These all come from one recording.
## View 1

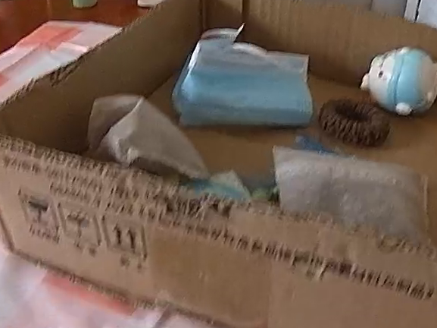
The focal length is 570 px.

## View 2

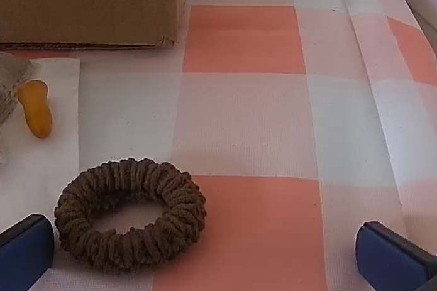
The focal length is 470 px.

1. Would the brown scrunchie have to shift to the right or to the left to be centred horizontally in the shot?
right
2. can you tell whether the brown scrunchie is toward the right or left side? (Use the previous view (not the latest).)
right
